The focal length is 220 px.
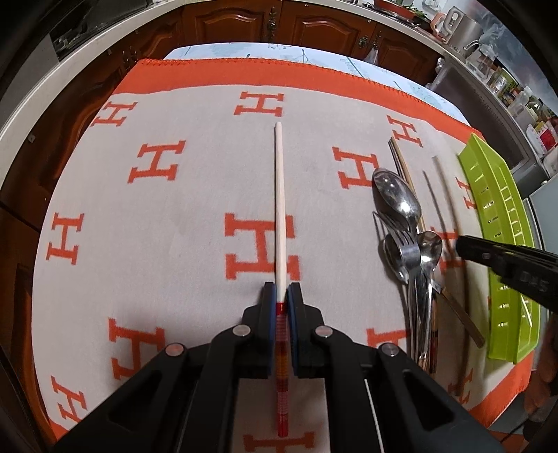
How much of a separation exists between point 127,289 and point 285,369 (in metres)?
0.114

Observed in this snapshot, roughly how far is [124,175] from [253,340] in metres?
0.168

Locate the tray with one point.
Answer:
[502, 194]

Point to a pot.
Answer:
(466, 29)

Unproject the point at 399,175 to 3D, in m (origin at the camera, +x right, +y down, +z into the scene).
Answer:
(0.117, -0.059, 0.178)

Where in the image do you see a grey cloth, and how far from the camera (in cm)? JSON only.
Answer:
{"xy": [195, 208], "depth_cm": 14.2}

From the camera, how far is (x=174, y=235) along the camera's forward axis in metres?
0.133

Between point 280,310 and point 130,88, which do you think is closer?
point 280,310

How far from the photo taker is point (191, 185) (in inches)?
5.82

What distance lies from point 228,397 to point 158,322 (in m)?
0.093

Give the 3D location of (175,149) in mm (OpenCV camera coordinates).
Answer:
(-88, -74, 159)

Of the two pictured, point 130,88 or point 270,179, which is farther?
point 130,88

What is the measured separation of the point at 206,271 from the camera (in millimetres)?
128

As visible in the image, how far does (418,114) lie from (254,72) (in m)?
0.247

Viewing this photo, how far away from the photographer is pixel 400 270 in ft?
0.433

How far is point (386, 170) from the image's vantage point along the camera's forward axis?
17.4 cm

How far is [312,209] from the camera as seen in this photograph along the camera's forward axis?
5.98 inches

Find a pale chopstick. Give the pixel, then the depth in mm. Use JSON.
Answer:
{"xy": [279, 194], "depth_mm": 151}

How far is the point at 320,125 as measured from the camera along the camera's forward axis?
18.7 centimetres

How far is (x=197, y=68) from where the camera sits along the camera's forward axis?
211 millimetres
